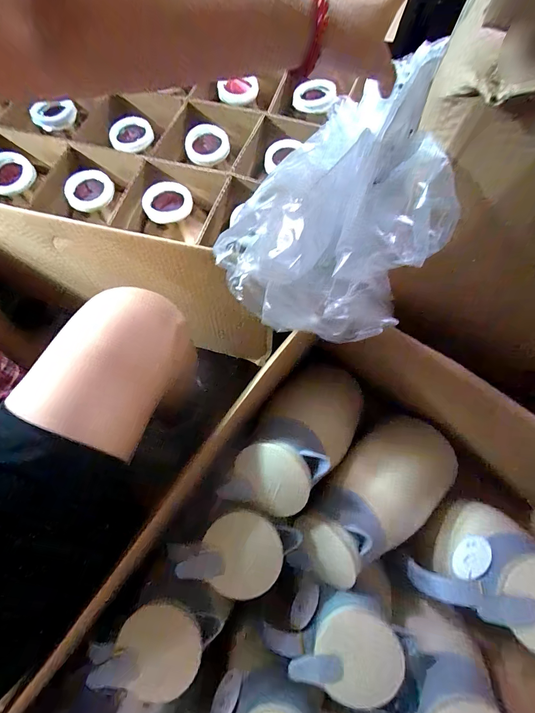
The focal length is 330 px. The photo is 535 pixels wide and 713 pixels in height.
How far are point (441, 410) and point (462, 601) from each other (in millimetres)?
202

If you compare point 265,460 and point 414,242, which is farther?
point 265,460

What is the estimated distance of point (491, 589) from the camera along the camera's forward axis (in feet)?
1.105

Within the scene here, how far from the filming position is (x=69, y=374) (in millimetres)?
307

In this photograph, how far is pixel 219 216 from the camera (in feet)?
1.415

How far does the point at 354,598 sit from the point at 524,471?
0.273 meters

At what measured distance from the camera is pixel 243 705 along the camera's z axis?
348 mm

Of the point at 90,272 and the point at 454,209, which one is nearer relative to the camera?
the point at 454,209

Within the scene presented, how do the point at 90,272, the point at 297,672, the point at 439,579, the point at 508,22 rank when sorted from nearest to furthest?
1. the point at 508,22
2. the point at 297,672
3. the point at 439,579
4. the point at 90,272

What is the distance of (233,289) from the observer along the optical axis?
323 millimetres

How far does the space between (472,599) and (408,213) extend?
0.393m

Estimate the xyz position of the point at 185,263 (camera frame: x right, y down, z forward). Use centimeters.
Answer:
(-9.4, -10.7, 37.8)

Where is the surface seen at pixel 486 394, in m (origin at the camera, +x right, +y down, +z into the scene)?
(0.223, 0.038, 0.334)

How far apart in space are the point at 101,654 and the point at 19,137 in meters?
0.617

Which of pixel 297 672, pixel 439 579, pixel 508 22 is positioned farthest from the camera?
pixel 439 579

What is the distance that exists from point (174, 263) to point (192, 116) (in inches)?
9.52

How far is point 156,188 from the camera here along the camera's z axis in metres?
0.380

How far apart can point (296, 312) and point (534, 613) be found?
36.3 cm

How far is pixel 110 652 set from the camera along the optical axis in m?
0.330

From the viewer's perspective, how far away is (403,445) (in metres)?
0.459

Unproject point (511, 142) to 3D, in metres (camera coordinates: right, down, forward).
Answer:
(0.170, -0.150, 0.229)

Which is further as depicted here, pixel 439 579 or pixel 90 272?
pixel 90 272

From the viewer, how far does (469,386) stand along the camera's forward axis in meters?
0.340
